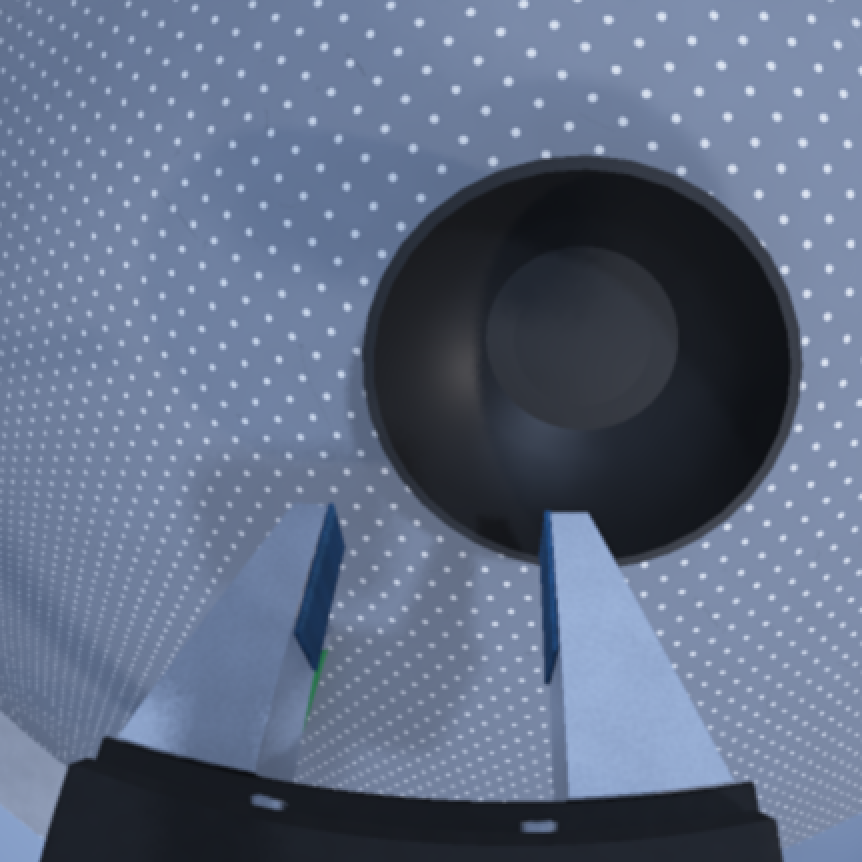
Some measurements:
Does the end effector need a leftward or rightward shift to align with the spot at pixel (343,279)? left
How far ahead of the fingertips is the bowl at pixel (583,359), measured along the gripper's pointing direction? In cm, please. 6.6
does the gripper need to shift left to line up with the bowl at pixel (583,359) Nope
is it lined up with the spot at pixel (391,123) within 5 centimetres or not Nope
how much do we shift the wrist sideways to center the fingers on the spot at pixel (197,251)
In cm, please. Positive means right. -9.2
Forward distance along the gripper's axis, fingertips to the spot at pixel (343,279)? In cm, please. 8.4
